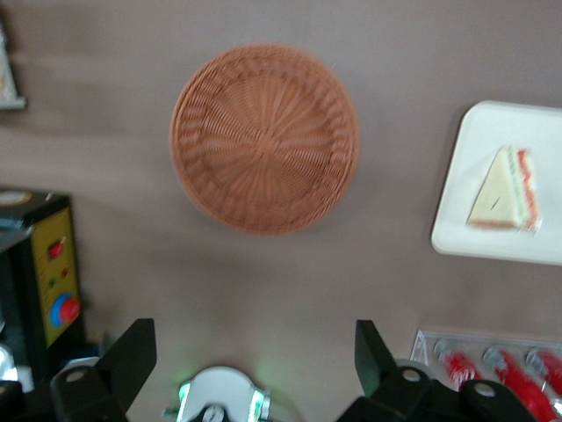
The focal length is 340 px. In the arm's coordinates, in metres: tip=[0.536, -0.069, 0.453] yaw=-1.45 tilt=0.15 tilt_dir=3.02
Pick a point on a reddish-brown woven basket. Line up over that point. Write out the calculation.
Reddish-brown woven basket: at (264, 134)
Where the gripper would land: (283, 166)
Offset right in the image ≈ -0.031 m
Offset up in the image ≈ 0.054 m
Image right, in the arm's axes = (cos(yaw), sin(yaw)) = (cos(-1.45), sin(-1.45)) = (0.121, -0.993)
Image up, in the arm's axes = (-sin(yaw), cos(yaw)) = (0.993, 0.121)
Move = offset right * image right + offset up * image up = -0.031 * (0.121, -0.993) + 0.054 * (0.993, 0.121) = (0.050, 0.037) m
New position = tip + move = (0.536, -0.069) + (0.050, 0.037) = (0.586, -0.032) m
Distance to move = sqrt(0.050^2 + 0.037^2) = 0.062 m
Lined up before the move (within 0.02 m)? 0.062 >= 0.02, so no
